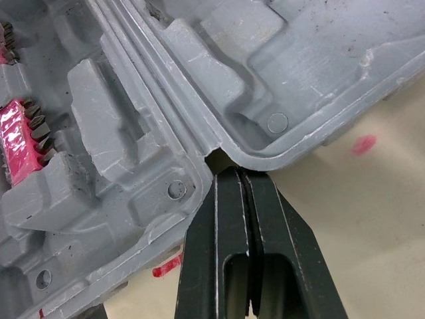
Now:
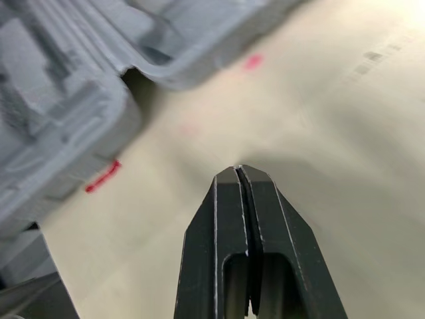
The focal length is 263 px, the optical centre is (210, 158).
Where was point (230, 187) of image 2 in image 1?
on the gripper
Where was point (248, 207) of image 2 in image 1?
on the gripper
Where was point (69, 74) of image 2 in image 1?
[142, 135]
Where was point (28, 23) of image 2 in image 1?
[100, 66]
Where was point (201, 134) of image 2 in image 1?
hidden
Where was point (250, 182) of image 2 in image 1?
on the gripper
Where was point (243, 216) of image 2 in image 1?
on the gripper
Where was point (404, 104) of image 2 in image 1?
out of view
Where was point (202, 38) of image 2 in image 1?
[311, 124]
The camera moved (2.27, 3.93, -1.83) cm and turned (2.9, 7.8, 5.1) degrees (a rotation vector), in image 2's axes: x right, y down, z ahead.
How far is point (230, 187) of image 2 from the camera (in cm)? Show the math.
Same point in image 1: it moves with the camera, so can't triangulate
Depth by eye ~ 7.5 cm
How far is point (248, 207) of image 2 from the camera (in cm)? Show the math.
Same point in image 1: it moves with the camera, so can't triangulate
Depth by eye ~ 7.0 cm
